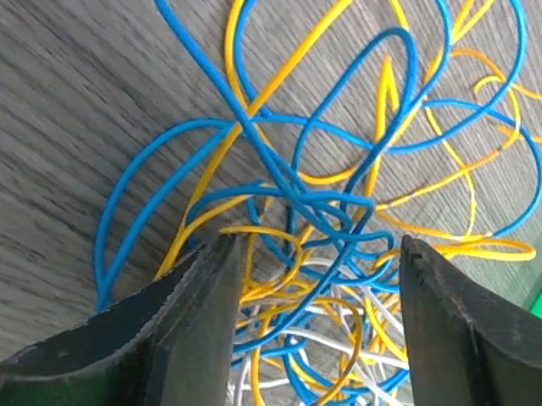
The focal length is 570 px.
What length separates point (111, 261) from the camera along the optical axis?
0.450 ft

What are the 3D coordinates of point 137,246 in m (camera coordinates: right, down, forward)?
(-0.032, 0.010, 0.140)

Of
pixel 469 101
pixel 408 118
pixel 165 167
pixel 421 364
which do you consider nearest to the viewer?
pixel 421 364

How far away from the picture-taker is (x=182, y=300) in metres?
0.102

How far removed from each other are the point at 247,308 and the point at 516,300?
205 millimetres

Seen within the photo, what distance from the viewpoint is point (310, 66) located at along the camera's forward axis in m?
0.154

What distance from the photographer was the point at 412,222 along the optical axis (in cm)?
21.1

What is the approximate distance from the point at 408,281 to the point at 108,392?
3.31 inches

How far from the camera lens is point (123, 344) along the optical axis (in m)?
0.082

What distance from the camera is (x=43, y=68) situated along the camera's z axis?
0.113 metres

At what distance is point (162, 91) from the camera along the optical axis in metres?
0.130

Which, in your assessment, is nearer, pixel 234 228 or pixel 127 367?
pixel 127 367

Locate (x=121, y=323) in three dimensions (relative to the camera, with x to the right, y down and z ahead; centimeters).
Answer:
(-2.3, 1.9, 9.2)

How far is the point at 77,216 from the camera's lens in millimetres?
128

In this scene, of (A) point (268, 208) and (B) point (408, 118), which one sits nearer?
(A) point (268, 208)

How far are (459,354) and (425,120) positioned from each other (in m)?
0.126

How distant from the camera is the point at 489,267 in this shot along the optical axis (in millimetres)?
267

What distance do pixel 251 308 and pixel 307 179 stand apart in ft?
0.132

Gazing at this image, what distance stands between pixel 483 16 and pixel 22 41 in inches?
6.08

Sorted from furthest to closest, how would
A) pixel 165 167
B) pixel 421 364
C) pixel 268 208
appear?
1. pixel 268 208
2. pixel 165 167
3. pixel 421 364

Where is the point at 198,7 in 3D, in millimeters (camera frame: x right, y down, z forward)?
(-16, -44, 128)

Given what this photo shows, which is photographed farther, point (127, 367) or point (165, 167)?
point (165, 167)

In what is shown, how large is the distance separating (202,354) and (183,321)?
1.6 centimetres
